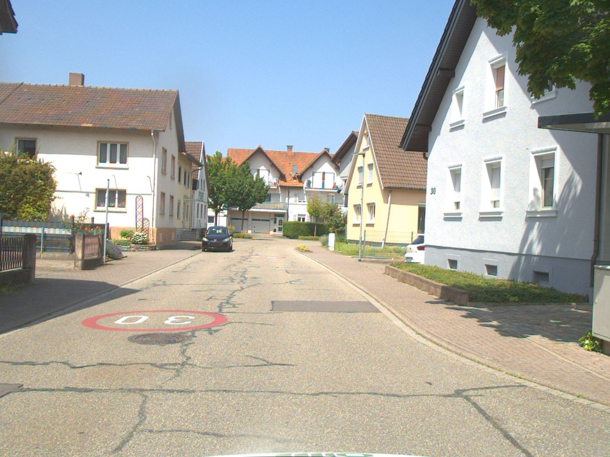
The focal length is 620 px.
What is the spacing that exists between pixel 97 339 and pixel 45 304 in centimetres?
383

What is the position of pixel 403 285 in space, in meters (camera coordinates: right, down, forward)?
(2.61, 1.44, 16.41)

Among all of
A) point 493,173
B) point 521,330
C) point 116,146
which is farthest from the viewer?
point 116,146

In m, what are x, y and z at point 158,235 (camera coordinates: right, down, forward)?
(-8.15, 0.38, 34.04)

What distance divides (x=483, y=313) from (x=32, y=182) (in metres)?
26.1

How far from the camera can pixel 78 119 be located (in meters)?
33.7

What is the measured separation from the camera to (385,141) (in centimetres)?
4416

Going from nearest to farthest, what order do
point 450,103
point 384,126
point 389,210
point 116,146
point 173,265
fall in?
point 450,103 → point 173,265 → point 116,146 → point 389,210 → point 384,126

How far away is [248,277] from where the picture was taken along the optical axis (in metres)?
18.7

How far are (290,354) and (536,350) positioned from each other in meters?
3.21

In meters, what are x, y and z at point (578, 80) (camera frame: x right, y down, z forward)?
(3.78, -1.95, 8.58)

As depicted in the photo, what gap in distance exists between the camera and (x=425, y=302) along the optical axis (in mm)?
12742

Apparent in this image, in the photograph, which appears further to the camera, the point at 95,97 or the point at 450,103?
the point at 95,97

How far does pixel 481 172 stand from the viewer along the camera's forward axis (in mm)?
18019

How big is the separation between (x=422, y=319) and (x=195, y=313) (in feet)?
13.0

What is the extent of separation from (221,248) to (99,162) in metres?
8.31

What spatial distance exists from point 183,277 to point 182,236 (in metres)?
32.0

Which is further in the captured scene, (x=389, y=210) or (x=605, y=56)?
(x=389, y=210)

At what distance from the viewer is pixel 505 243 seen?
656 inches

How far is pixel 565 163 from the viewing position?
14405 mm

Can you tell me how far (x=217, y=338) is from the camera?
8577mm

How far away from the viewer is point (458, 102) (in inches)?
775

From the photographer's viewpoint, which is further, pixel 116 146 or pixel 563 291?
pixel 116 146
